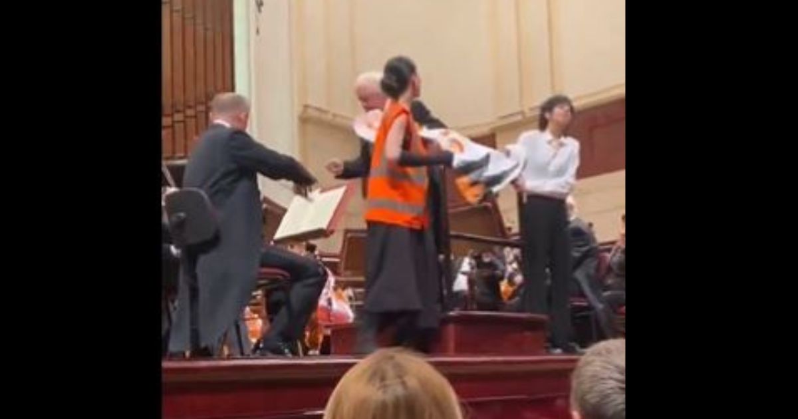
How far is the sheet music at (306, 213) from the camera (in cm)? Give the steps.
Opposite edges: (274, 240), (348, 185)
Actual size ~ 31.2 cm
Apparent size = sqrt((348 - 274)**2 + (240 - 185)**2) = 92 px
Focal length ~ 2200 px
Distance from the camera = focal length * actual size / apparent size = 2200 * 31.2 / 92 = 746.1 cm
